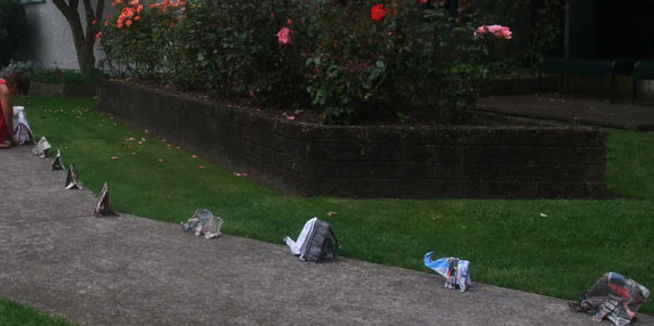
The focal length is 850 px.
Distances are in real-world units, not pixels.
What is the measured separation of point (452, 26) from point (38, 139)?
5.35m

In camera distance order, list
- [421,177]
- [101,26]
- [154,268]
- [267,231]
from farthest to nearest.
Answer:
[101,26] > [421,177] > [267,231] > [154,268]

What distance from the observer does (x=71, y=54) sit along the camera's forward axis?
69.5 feet

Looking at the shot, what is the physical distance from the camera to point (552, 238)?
5686mm

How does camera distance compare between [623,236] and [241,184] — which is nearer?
[623,236]

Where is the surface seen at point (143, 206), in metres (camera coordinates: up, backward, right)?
(-0.34, -6.59, -1.43)

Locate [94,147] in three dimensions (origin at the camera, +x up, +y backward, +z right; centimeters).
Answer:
(18, -981, -269)

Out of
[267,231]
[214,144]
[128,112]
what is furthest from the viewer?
[128,112]

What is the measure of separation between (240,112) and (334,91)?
1.31 meters

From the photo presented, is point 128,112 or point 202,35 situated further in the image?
point 128,112

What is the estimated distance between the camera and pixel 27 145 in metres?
9.95

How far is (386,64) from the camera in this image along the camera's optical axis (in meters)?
7.09

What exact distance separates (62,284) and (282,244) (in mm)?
1488

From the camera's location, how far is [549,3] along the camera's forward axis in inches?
678

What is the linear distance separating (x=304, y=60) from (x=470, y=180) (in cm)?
217

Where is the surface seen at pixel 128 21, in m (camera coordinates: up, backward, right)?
(2.12, -12.68, -2.97)

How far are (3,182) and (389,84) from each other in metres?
3.52

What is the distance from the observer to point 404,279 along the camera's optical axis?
15.7ft

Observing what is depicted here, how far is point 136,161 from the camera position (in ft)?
29.1

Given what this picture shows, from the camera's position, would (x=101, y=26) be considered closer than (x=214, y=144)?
No

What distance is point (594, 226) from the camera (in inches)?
236

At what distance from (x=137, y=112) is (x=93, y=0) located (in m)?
9.55

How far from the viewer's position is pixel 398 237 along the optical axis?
566 centimetres
